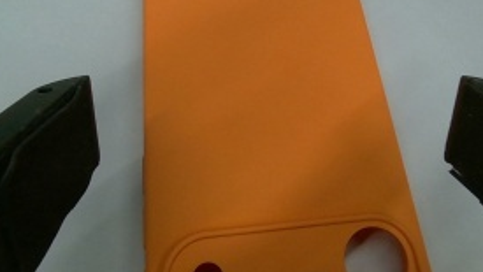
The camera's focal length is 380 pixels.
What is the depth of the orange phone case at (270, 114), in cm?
11.5
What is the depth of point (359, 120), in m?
0.116
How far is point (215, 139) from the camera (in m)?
0.109
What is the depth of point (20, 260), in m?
0.062
